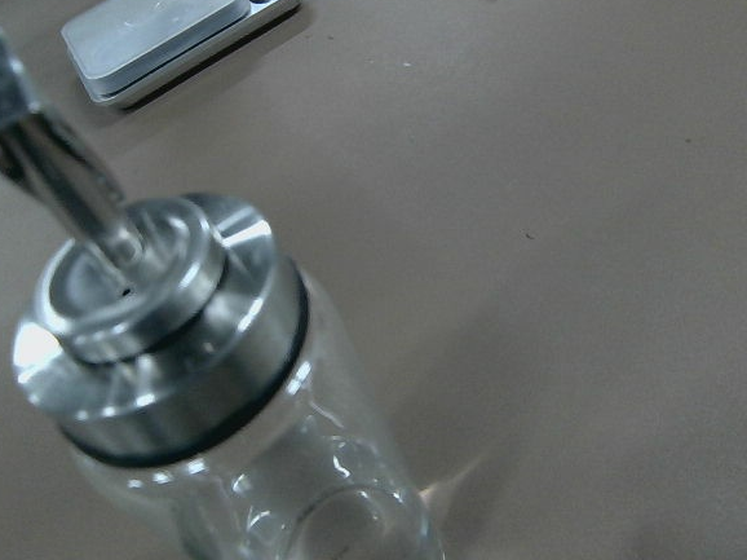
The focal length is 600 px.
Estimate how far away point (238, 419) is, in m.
0.116
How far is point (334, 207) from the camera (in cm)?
34.7
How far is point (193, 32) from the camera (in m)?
0.471
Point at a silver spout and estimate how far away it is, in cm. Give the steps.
Location: (25, 140)
Endpoints: (13, 180), (74, 133)
Span in pixels = sqrt((74 - 13)^2 + (180 - 133)^2) = 77 px
True span ≈ 1.3 cm
Distance = focal length * true span / span in pixels = 600 * 1.3 / 77 = 10.1 cm
